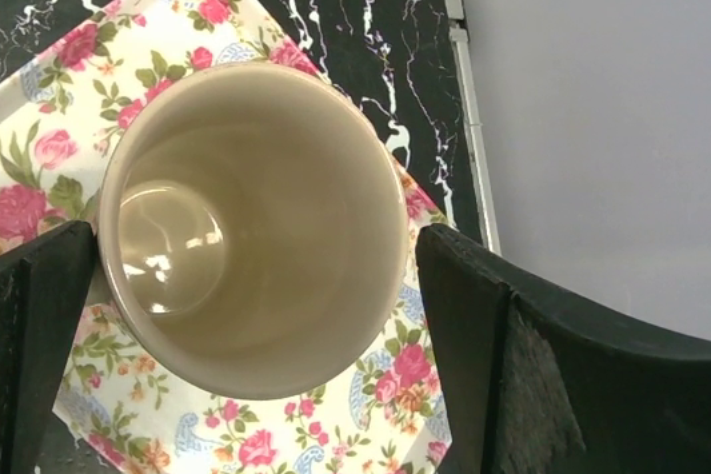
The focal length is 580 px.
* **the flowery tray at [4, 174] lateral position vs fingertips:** Left: 11.6 centimetres
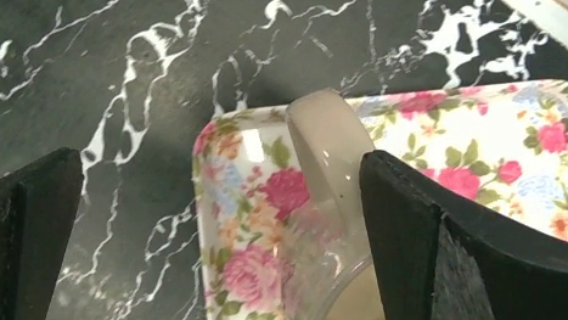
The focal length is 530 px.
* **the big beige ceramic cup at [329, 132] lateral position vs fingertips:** Right: 3.4 centimetres
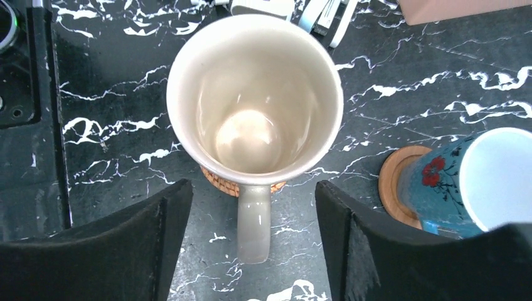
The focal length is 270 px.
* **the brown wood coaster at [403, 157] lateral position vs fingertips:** Right: 15.6 centimetres
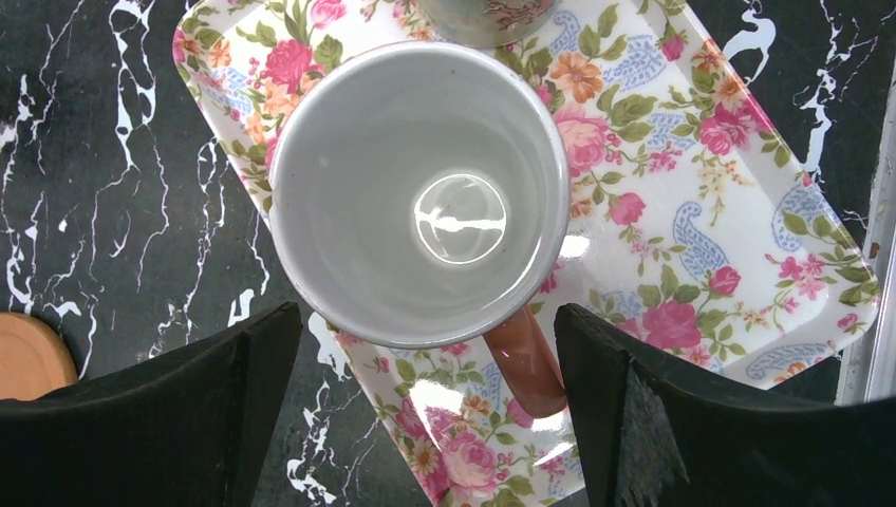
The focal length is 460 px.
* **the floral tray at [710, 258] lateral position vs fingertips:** Right: 12.6 centimetres
